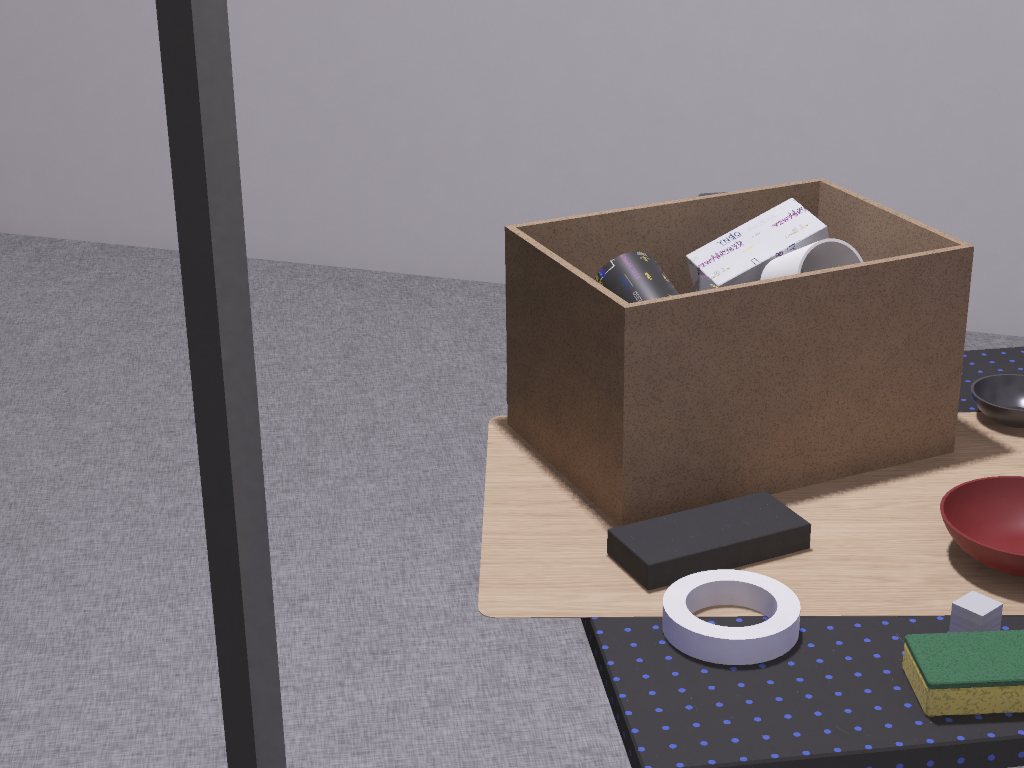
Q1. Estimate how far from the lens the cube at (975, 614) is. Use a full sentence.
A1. The distance from the camera to the cube at (975, 614) comes out to 1.39 metres.

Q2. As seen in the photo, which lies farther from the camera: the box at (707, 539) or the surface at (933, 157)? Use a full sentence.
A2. Of the box at (707, 539) and the surface at (933, 157), the more remote from the camera is the surface at (933, 157).

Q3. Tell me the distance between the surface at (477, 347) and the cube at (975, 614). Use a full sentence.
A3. The vector from the surface at (477, 347) to the cube at (975, 614) has a length of 3.08 metres.

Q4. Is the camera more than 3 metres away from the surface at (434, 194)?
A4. Yep.

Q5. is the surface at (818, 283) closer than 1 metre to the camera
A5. Nope.

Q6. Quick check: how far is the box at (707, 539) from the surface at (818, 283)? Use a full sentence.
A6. Going straight from the box at (707, 539) to the surface at (818, 283) covers 0.27 metres.

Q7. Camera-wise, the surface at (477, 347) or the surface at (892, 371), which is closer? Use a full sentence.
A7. Comparing the surface at (477, 347) and the surface at (892, 371), the smaller distance from the camera belongs to the surface at (892, 371).

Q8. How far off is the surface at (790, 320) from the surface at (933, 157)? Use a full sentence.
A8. A string stretched from the surface at (933, 157) to the surface at (790, 320) would measure 2.92 metres.

